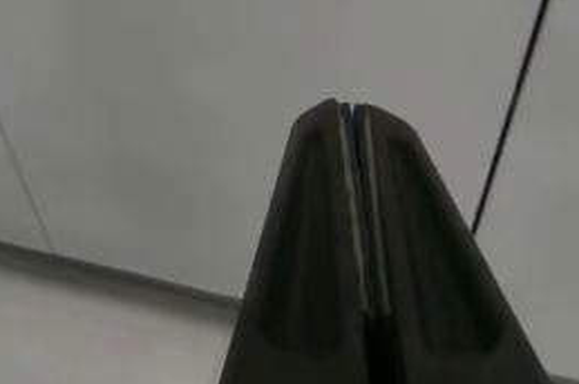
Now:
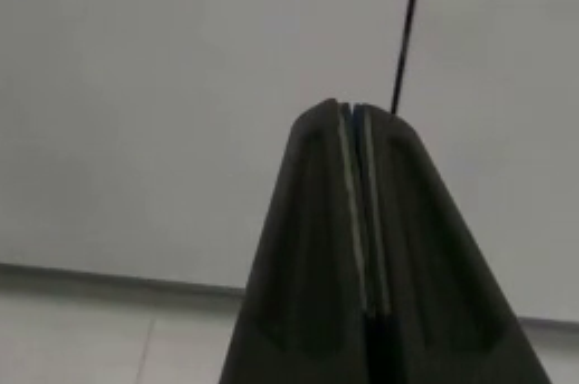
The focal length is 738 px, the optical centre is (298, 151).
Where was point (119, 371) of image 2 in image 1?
out of view
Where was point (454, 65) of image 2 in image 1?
[564, 122]
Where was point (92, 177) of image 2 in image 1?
[190, 192]
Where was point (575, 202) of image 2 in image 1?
out of view
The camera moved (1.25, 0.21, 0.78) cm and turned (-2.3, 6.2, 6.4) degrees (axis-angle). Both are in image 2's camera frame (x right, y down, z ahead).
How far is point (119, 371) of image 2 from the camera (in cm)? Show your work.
Same point in image 1: out of view, so can't triangulate
Depth by eye ~ 72.7 cm
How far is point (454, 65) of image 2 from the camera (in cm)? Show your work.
Same point in image 1: (564, 122)
Lens distortion: small
Without the rotation = (564, 122) rotated by (2.3, -6.2, -6.4) degrees = (471, 69)
Disparity in x = 471 - 454 = 17 px
Pixels from centre = 471 - 298 = 173 px
Depth = (focal length * move right - pixels from centre * move ahead) / disparity = (738 * 1.25 - 173 * 0.78) / 17 = (922.5 - 134.94) / 17 = 787.56 / 17 = 46.3 cm
